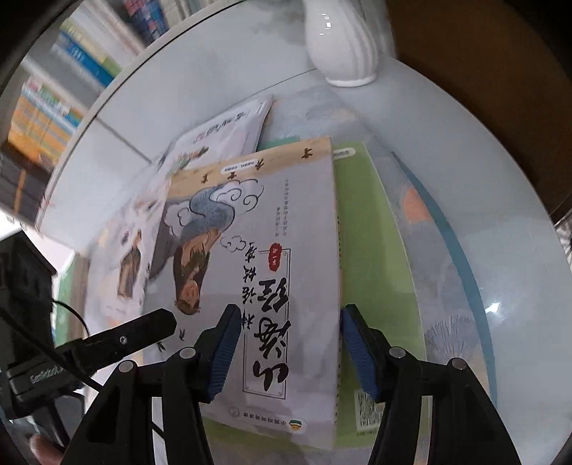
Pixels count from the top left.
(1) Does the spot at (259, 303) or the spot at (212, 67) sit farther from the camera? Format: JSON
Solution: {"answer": "spot at (212, 67)"}
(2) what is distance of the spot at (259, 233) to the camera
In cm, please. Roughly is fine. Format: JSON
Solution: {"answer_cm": 15}
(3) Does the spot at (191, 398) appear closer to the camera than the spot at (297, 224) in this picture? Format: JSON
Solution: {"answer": true}
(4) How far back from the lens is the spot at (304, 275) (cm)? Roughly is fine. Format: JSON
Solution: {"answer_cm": 13}
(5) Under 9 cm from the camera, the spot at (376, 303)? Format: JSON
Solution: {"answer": false}
